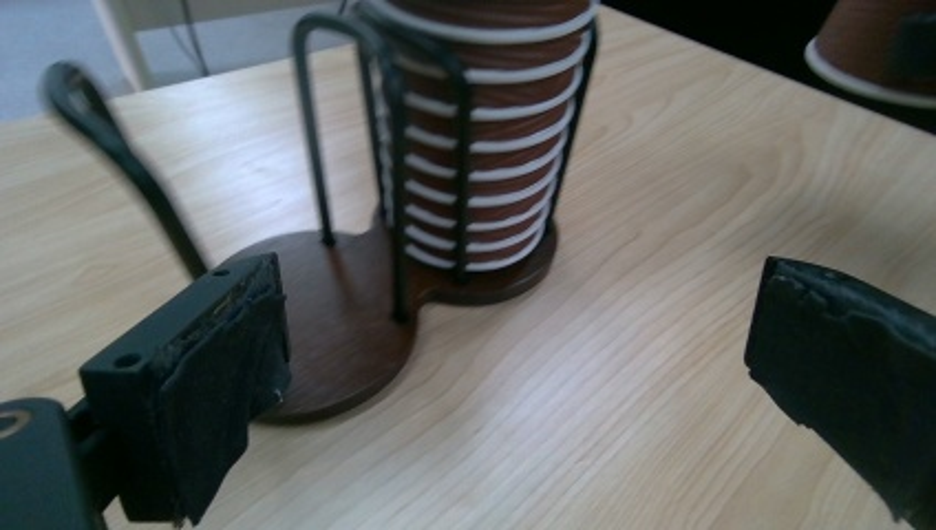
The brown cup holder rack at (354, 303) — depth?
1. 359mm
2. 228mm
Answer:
2
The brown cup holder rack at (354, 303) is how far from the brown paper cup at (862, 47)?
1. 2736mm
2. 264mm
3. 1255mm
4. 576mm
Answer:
2
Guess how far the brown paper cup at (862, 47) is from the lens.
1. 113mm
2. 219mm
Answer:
2
